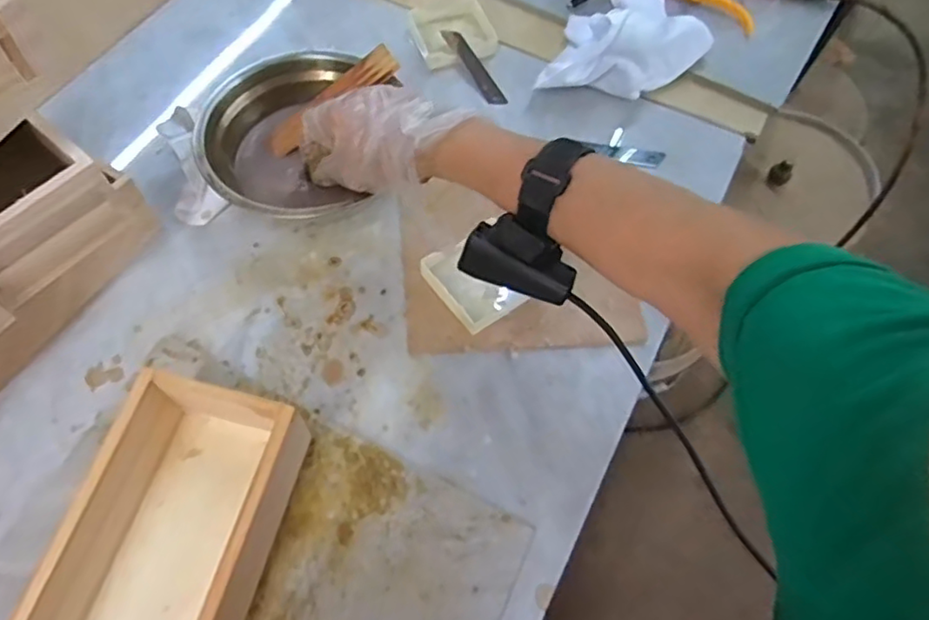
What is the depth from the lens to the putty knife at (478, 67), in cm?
61.3
